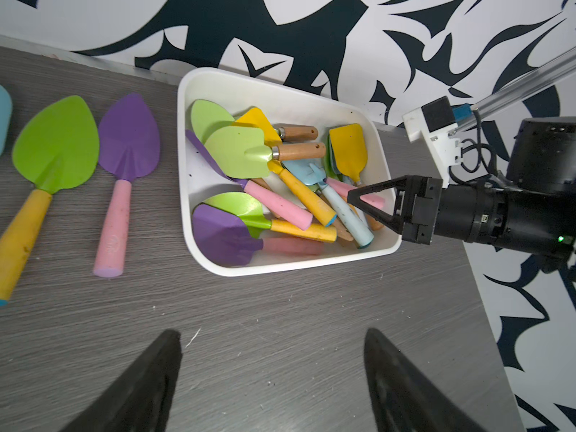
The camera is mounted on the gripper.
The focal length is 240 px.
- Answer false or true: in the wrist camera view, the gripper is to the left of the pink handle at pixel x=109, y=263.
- false
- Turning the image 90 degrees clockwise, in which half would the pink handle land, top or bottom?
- top
